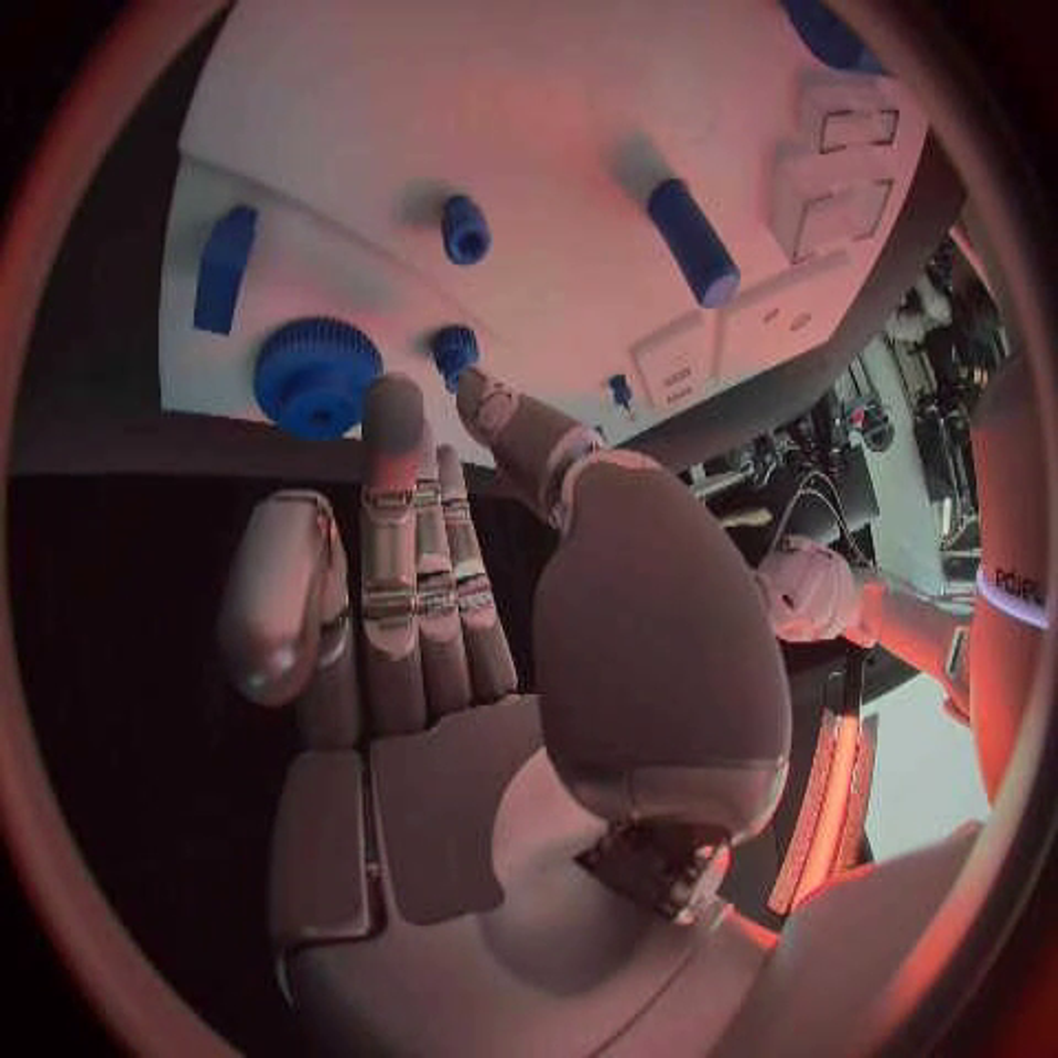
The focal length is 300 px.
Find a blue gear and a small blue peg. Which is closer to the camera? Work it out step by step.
Blue gear: at (318, 375), depth: about 10.0 cm
Small blue peg: at (457, 355), depth: about 12.5 cm
Compare the depths: 10.0 < 12.5
Answer: blue gear
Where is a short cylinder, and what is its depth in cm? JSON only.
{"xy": [463, 228], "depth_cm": 6.2}
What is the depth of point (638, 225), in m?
0.090
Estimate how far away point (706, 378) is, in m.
0.225
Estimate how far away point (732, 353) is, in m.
0.197
